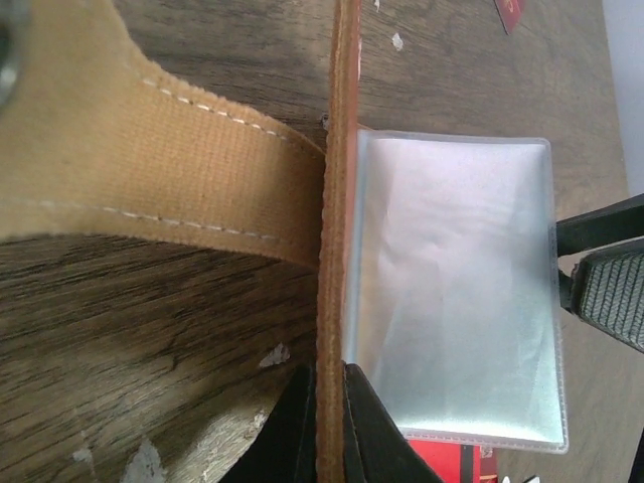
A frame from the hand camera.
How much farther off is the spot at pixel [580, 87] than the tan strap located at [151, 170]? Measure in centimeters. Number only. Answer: 29.7
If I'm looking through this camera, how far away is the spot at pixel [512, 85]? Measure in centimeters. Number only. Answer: 25.1
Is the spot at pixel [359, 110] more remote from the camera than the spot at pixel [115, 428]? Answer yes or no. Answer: yes
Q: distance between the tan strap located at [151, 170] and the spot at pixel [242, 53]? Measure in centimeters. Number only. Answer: 5.2
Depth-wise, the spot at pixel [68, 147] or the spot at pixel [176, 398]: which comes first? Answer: spot at pixel [68, 147]
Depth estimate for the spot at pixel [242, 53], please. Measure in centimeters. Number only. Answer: 11.0
